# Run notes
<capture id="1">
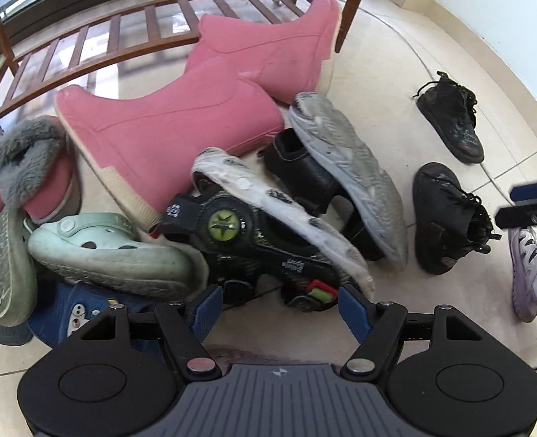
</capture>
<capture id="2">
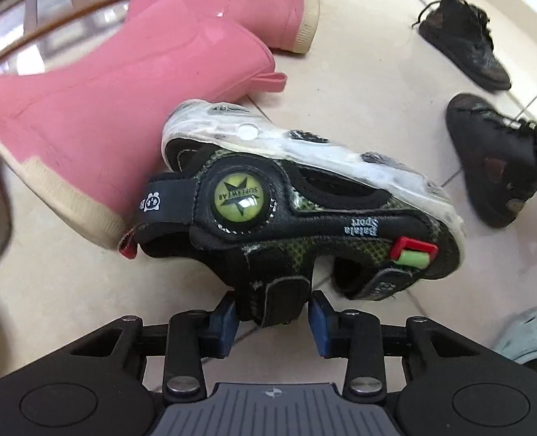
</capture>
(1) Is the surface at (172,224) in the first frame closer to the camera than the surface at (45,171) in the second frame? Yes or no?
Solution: No.
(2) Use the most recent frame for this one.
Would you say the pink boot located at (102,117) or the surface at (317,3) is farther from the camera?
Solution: The surface at (317,3).
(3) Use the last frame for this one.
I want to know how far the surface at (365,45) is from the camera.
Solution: 13.1 inches.
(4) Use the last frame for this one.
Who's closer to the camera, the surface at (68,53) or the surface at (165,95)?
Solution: The surface at (165,95).
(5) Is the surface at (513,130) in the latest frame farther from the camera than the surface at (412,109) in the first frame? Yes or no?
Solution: No.
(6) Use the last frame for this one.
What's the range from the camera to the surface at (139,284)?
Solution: 7.5 inches.
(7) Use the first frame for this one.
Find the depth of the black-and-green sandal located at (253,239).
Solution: 7.6 inches.
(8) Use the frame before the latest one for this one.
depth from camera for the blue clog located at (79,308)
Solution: 6.0 inches.
